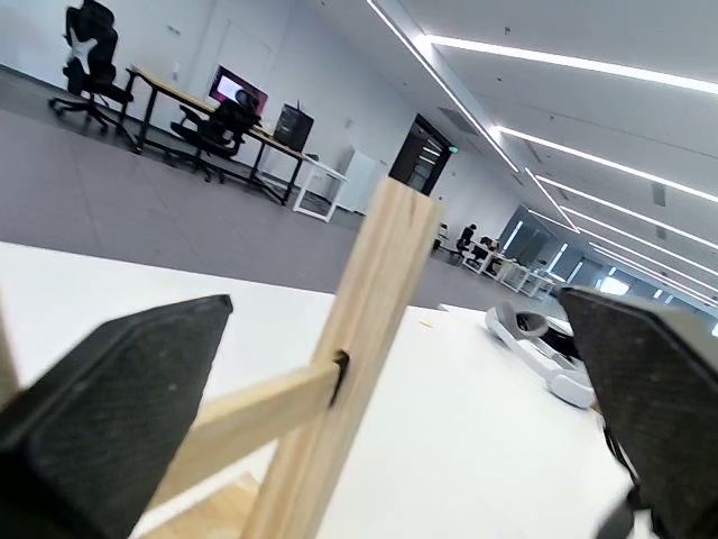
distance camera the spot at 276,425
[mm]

About 134 mm

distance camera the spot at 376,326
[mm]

About 158 mm

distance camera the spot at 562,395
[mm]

About 710 mm

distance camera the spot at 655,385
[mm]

About 60 mm

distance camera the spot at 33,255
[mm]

About 339 mm

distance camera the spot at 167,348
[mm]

About 63 mm

